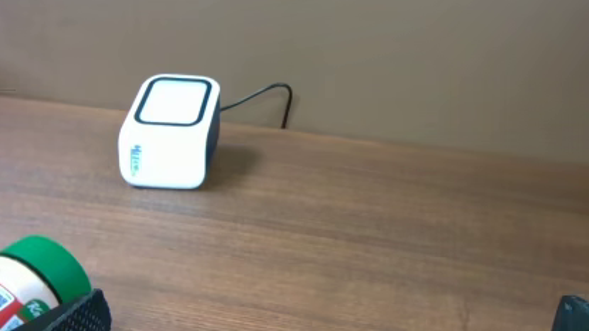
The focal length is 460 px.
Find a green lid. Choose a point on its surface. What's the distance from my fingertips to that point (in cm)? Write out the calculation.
Where the fingertips would meet: at (329, 317), depth ~ 9.5 cm
Green lid: at (37, 250), depth ~ 28.7 cm
Ahead = object depth - fingertip depth = 28.7 - 9.5 = 19.2 cm
Right of the fingertips ~ -18.3 cm
Down from the fingertips ~ 3.0 cm
Distance = sqrt(ahead**2 + right**2 + down**2) = sqrt(19.2**2 + (-18.3)**2 + 3.0**2) = 26.7 cm
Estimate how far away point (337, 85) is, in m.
0.611
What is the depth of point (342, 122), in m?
0.634
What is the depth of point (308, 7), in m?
0.572
